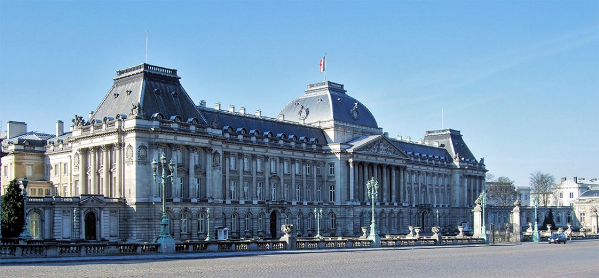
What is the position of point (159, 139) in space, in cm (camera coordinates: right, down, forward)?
(-1420, 6, 7762)

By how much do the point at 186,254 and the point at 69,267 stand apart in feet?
44.3

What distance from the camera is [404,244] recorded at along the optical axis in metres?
70.2

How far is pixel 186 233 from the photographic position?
79.3m

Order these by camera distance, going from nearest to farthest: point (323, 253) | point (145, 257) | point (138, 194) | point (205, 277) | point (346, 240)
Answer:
point (205, 277) → point (145, 257) → point (323, 253) → point (346, 240) → point (138, 194)

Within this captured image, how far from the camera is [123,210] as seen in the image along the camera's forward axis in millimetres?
75938

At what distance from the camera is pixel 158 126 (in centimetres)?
7750

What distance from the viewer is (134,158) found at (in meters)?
76.3

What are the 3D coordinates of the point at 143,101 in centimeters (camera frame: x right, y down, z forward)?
(-1609, -385, 7844)

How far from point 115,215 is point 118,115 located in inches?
417

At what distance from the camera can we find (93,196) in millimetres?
73875

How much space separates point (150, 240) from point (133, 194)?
16.1ft

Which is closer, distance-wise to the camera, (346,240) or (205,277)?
(205,277)

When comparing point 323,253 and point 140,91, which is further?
point 140,91

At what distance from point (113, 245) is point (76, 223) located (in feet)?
95.6

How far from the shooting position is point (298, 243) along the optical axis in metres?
58.3

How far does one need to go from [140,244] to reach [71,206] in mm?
27513

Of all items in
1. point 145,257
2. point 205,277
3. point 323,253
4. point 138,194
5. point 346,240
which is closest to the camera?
point 205,277

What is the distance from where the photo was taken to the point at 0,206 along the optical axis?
57.9m

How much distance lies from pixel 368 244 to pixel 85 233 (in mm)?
27396

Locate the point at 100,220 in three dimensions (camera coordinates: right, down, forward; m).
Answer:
(-19.32, 7.91, 74.19)

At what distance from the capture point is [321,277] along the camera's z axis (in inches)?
1251

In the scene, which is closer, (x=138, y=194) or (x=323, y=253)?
(x=323, y=253)
